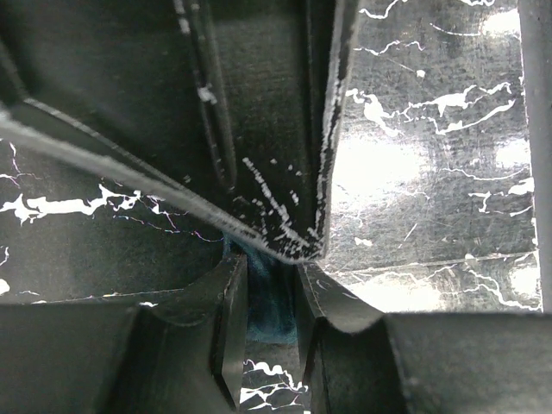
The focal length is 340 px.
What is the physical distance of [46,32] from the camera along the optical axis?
0.168 feet

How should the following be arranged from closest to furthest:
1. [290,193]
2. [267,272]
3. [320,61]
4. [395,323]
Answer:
[395,323] < [320,61] < [290,193] < [267,272]

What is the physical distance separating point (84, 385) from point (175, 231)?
0.410 feet

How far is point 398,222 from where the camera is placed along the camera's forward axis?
6.40 inches

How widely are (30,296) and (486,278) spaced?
21.6 centimetres

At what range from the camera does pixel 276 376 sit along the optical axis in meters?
0.159

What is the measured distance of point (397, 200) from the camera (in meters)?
0.162

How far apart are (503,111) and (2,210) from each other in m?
0.241

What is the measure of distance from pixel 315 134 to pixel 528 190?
155 mm

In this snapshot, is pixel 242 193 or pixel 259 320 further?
pixel 259 320

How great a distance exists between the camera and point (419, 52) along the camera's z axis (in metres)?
0.162

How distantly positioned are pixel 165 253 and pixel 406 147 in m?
0.125

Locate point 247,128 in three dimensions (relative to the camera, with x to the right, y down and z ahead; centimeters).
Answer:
(-0.6, -1.6, 6.6)

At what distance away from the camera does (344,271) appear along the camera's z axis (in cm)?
16.1

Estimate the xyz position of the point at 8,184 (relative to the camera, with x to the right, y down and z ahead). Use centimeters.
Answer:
(-12.0, -1.2, 14.8)

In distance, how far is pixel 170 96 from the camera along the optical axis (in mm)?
60

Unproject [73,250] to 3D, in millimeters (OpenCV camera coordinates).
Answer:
(-92, 18, 151)

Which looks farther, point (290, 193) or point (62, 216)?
point (62, 216)

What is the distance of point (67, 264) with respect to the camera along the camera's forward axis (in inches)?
5.94

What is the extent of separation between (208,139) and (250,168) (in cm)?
1.1

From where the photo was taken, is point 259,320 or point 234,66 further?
point 259,320

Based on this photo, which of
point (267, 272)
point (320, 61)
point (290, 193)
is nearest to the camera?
point (320, 61)

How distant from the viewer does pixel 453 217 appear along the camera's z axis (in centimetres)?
16.5
